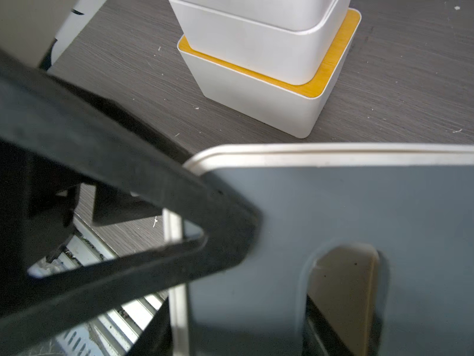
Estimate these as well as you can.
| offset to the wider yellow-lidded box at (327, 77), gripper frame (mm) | right: 88, up: 84, forward: 176 |
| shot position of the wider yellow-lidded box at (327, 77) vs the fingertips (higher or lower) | higher |
